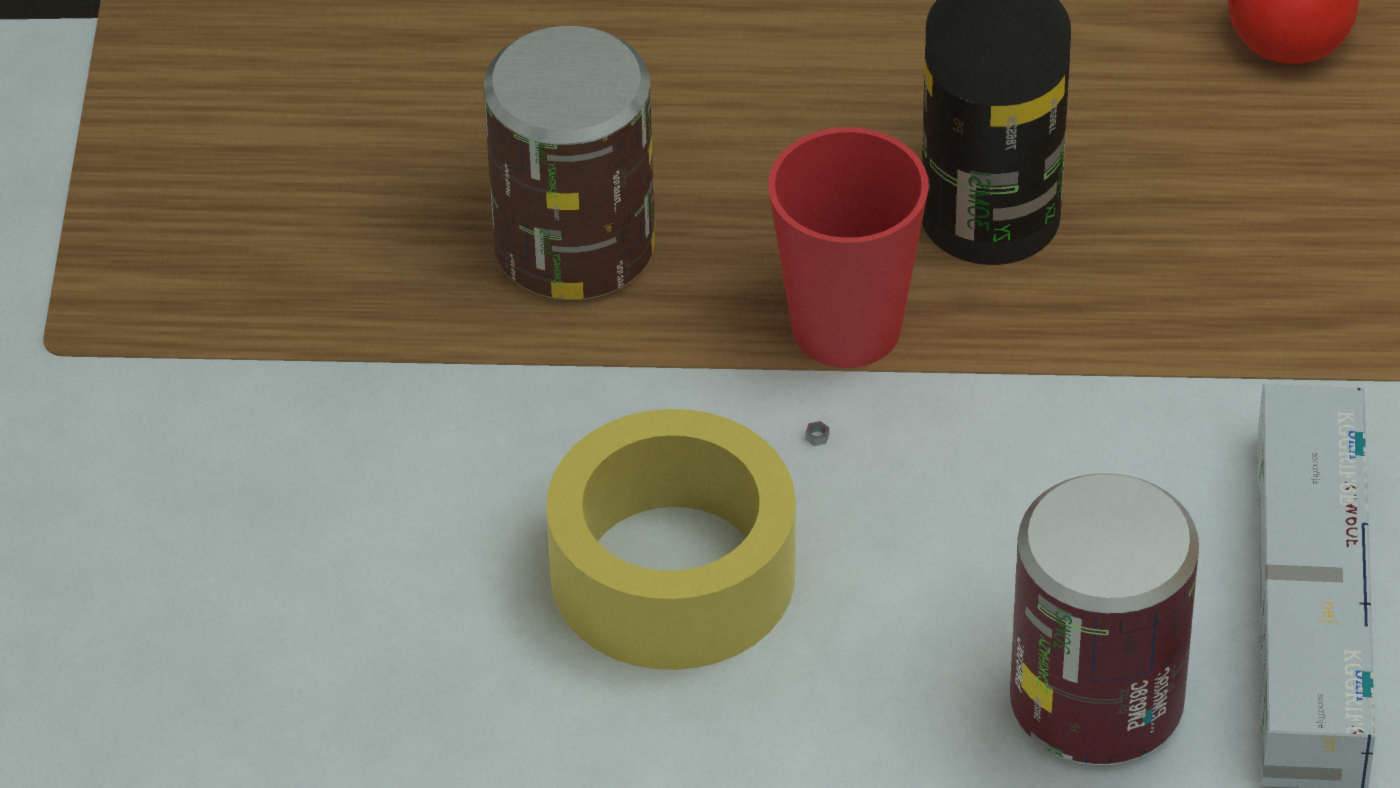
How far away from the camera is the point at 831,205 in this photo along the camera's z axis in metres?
2.24

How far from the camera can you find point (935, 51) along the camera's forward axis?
2.20m

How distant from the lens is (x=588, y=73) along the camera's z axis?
7.257 feet

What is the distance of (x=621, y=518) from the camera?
2.18m

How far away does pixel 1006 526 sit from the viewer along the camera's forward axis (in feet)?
7.15

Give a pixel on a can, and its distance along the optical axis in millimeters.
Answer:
[1102, 618], 2013 millimeters

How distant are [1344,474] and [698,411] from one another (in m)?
0.28

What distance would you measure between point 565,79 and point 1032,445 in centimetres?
26.4

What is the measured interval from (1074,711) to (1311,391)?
209 mm

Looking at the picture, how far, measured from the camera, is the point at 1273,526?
2.13 metres

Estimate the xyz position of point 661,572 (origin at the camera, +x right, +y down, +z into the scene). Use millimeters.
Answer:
(-16, 75, 2102)

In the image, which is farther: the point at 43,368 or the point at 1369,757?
the point at 43,368

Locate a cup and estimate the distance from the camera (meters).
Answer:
[847,240], 2.165 meters

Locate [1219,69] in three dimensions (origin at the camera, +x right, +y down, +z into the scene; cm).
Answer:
(24.7, -15.4, 236.4)

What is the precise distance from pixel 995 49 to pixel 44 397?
454 millimetres

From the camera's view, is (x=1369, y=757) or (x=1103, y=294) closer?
(x=1369, y=757)

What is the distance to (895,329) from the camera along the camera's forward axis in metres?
2.24

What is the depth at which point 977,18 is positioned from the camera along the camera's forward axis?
86.04 inches
